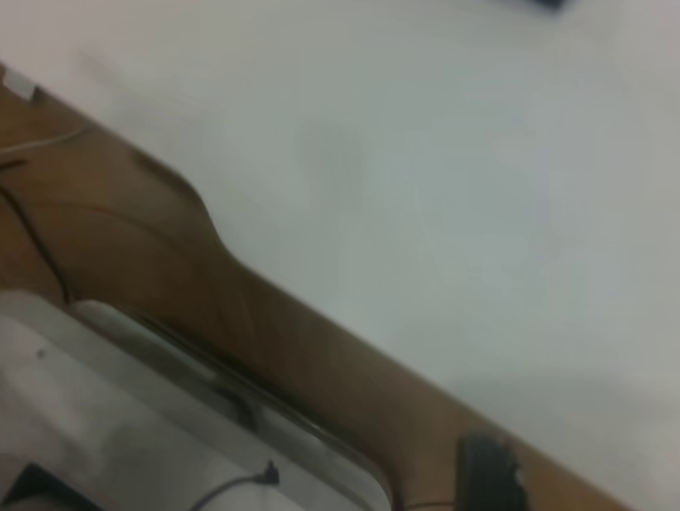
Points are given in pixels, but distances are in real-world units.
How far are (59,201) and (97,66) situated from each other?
0.73 m

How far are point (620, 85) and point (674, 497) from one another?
0.22 metres

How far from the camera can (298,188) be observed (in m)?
0.44

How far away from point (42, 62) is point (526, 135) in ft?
0.96

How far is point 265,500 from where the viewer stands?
26.69 inches

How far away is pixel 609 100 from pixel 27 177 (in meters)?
0.96

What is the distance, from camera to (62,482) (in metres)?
0.71

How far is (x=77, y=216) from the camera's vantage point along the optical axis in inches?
45.03

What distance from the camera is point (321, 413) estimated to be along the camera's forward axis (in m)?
1.03

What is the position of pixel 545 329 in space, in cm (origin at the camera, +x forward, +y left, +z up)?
(41.2, -11.1, -4.0)

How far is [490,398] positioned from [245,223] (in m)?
0.17

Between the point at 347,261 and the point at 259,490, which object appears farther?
the point at 259,490

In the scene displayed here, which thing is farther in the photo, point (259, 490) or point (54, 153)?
point (54, 153)

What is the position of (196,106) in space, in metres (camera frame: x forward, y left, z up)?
(0.459, 0.085, 0.088)

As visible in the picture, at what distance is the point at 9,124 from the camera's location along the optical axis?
3.876 ft

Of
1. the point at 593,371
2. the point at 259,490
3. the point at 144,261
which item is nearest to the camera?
the point at 593,371

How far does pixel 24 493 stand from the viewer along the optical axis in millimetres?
713

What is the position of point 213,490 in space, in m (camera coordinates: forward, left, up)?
(0.687, 0.113, -0.211)

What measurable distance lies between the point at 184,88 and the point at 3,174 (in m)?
0.82

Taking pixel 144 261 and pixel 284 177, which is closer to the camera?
pixel 284 177

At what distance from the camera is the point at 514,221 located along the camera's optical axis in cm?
42.2

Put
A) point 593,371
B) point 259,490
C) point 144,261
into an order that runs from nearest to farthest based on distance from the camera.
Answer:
1. point 593,371
2. point 259,490
3. point 144,261

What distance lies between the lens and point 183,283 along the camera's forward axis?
1101 millimetres
